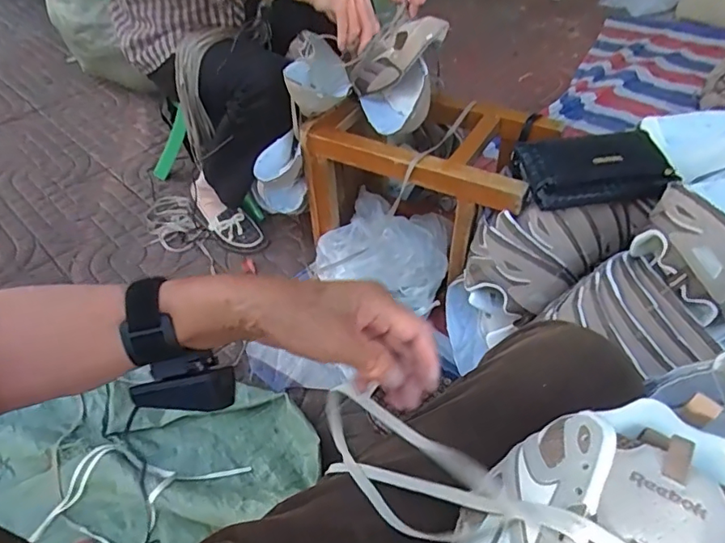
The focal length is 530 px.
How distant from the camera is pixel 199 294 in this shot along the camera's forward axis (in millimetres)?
334

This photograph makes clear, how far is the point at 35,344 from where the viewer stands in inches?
13.15

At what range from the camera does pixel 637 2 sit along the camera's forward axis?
1.688 m

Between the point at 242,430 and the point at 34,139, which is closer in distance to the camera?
the point at 242,430

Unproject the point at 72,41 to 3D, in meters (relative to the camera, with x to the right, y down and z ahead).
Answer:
(-0.851, -0.675, 1.544)

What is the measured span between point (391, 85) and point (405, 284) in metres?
0.335

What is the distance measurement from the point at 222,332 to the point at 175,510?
1.752ft

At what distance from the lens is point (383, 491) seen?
0.364m

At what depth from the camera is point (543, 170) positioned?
2.411 feet

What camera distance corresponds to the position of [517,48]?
64.54 inches

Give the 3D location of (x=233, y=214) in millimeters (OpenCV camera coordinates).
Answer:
(-278, -123, 1132)

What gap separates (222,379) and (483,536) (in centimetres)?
19.5

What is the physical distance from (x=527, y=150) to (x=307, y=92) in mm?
334

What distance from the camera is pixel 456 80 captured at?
1500 millimetres

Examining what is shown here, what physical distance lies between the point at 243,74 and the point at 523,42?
3.395 feet

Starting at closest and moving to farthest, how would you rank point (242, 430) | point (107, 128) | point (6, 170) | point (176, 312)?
1. point (176, 312)
2. point (242, 430)
3. point (6, 170)
4. point (107, 128)

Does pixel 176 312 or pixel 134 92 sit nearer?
pixel 176 312

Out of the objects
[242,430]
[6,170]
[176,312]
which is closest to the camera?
[176,312]

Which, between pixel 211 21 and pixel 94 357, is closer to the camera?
pixel 94 357

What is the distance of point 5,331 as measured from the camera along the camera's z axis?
0.331m

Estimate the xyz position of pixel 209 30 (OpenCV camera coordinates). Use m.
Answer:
(-0.286, -0.450, 0.982)

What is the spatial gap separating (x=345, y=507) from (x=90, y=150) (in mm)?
1387

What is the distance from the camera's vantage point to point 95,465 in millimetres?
797
